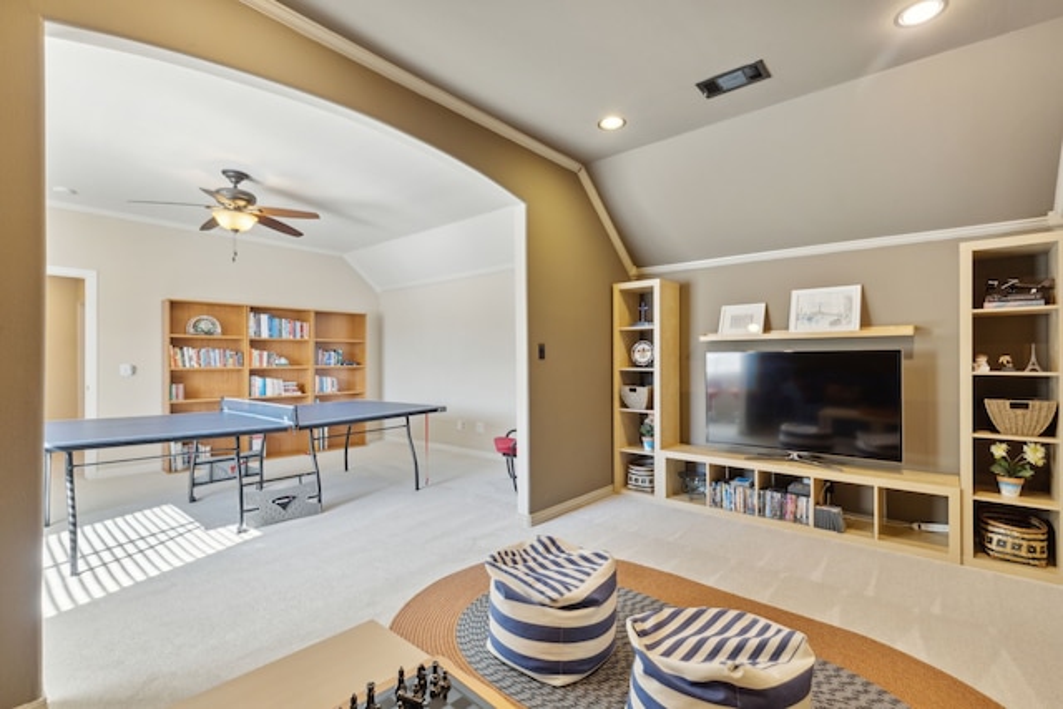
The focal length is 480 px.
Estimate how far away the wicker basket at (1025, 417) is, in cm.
268.3
